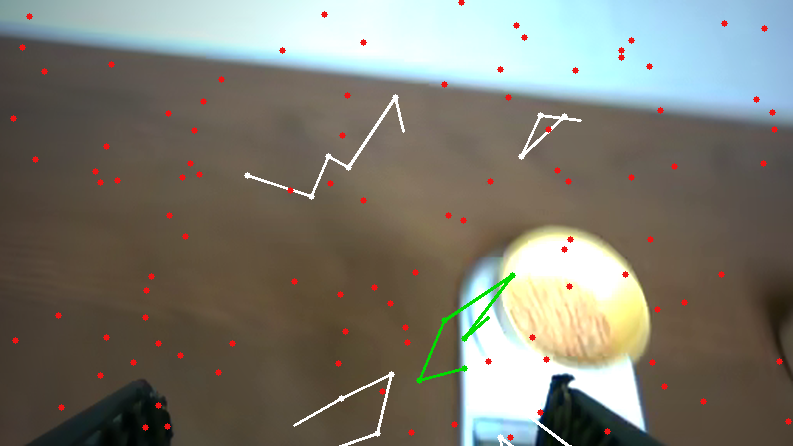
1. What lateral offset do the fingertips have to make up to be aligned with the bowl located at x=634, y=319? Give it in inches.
right: 8.8 inches
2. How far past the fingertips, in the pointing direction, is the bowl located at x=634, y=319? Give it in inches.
around 10.4 inches
